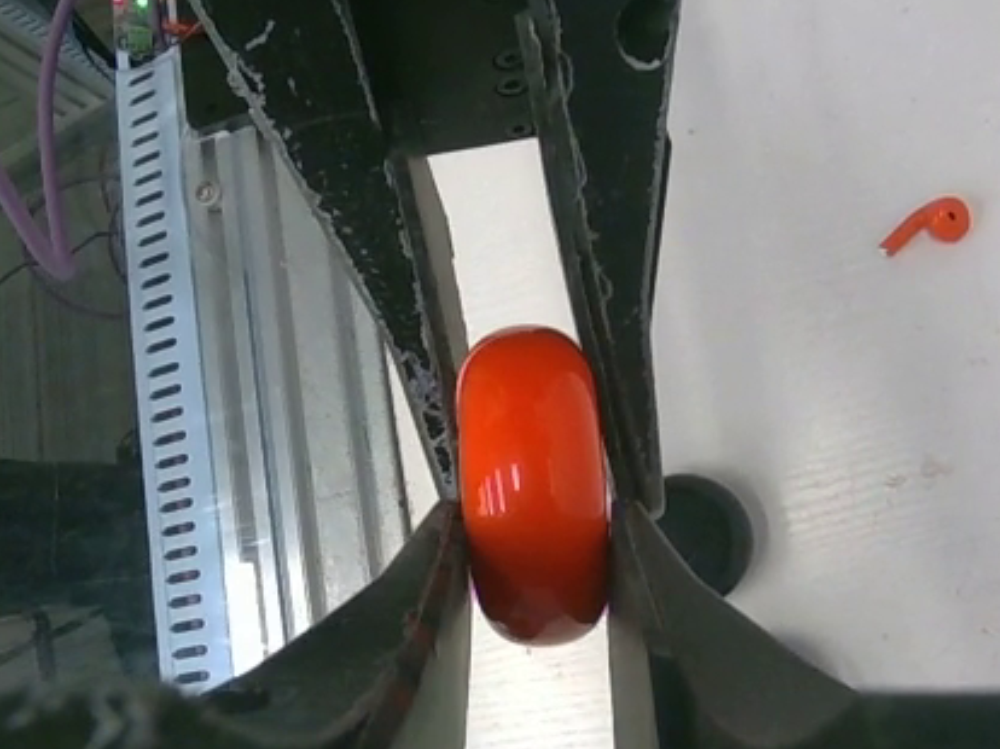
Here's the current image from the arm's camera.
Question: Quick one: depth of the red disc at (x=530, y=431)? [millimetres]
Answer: 130 millimetres.

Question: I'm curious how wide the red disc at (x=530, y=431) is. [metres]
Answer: 0.020 metres.

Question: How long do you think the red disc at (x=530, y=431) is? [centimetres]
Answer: 4.6 centimetres.

